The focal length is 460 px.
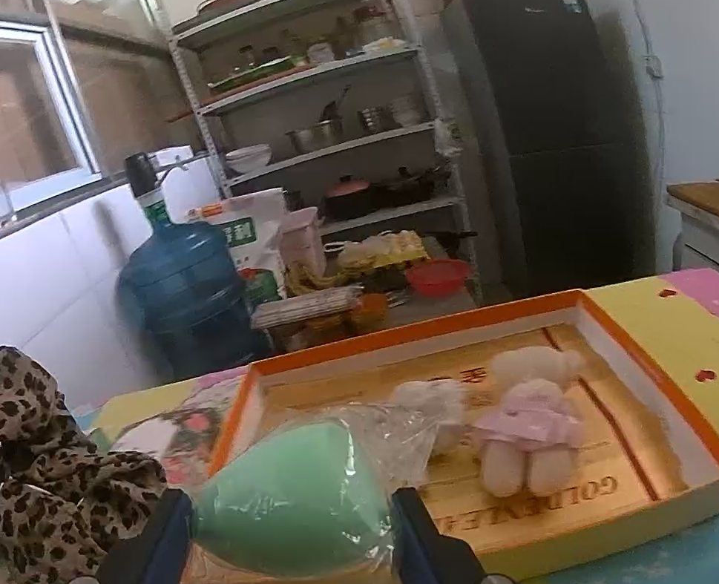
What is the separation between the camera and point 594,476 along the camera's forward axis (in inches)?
8.55

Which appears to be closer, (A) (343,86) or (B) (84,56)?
(B) (84,56)

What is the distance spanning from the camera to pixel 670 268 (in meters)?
1.79

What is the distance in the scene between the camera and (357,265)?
4.742ft

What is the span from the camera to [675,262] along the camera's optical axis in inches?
50.71

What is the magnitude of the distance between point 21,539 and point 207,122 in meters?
2.00

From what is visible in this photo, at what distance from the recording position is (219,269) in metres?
1.03

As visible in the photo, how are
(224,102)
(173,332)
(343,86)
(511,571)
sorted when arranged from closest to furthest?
(511,571), (173,332), (224,102), (343,86)

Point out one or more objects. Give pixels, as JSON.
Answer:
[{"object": "orange tray", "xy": [661, 366]}]

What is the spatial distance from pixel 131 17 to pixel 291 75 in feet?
2.77

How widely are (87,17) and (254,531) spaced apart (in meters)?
1.98

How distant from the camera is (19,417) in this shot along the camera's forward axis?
0.12 m

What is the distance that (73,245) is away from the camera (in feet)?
2.76

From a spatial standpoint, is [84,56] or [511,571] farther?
[84,56]

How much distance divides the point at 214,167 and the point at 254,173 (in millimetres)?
174

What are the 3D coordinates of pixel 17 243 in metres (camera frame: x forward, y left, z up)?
(0.670, 0.619, 0.123)

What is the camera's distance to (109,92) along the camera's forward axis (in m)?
1.48

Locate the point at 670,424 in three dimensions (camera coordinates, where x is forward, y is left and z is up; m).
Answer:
(0.226, -0.197, -0.068)
